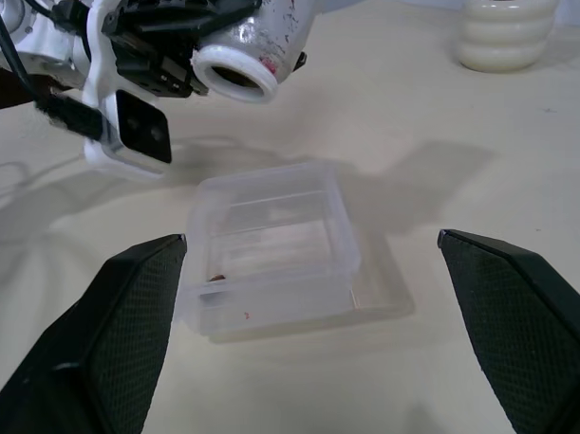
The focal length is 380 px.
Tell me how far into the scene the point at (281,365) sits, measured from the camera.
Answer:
0.195 metres
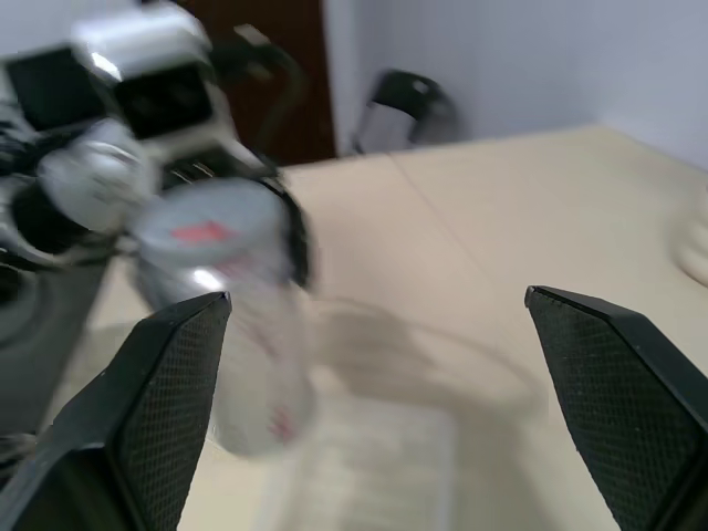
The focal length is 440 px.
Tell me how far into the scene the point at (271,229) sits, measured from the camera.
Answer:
0.146 metres
